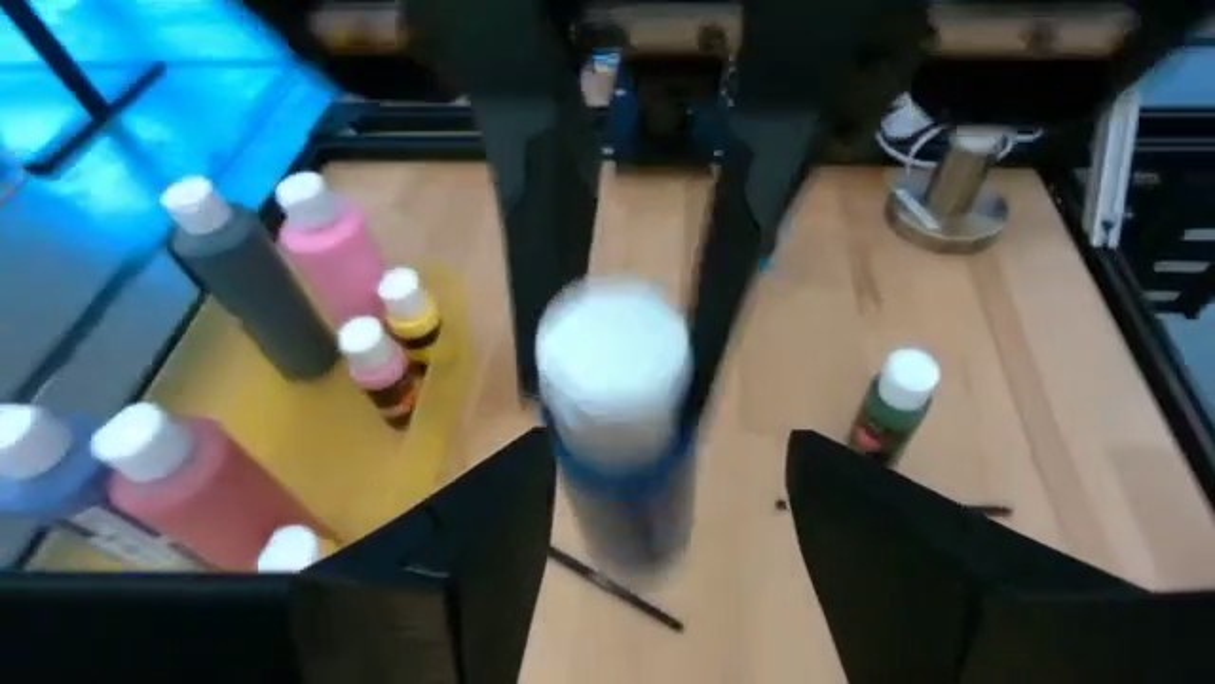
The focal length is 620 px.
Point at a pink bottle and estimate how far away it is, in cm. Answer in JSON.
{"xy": [327, 244], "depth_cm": 36.3}
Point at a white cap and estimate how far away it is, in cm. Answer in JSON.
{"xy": [141, 445], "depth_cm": 25.0}
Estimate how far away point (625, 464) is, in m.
0.112
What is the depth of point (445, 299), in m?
0.437
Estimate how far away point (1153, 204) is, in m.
0.586
